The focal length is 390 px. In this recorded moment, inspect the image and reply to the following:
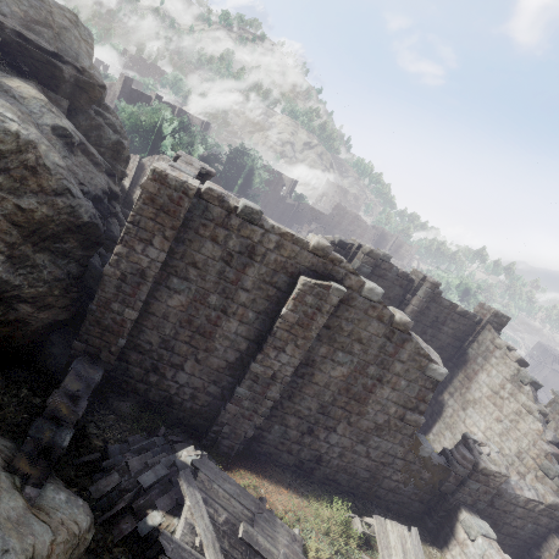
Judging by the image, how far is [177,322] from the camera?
11.6m

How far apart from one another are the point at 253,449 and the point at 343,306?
598 centimetres

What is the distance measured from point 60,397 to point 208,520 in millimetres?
4622

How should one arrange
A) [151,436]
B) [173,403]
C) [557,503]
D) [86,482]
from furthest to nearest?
[557,503] → [173,403] → [151,436] → [86,482]

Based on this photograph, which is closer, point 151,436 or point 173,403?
point 151,436

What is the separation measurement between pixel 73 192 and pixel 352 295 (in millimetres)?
8551

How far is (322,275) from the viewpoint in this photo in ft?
38.4

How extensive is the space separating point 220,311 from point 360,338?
4519 mm

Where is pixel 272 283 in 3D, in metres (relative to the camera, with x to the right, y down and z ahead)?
(-0.25, 0.11, 11.57)

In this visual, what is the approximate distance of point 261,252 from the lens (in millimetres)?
11183

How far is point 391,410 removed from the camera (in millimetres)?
13801

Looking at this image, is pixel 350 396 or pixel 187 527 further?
pixel 350 396

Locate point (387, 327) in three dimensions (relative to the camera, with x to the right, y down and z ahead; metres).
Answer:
(3.32, 1.49, 12.63)

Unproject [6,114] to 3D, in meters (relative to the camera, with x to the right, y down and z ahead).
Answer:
(-6.71, -4.07, 8.95)

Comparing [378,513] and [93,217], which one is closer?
[93,217]

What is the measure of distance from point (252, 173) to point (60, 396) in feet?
171

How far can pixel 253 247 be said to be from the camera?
437 inches

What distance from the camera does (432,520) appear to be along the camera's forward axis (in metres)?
15.5

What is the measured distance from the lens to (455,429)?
22675 mm

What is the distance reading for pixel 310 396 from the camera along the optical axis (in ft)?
43.1

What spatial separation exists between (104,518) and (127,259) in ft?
20.3

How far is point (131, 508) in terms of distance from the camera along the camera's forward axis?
29.7 feet

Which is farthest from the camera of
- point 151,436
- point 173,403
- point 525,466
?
point 525,466
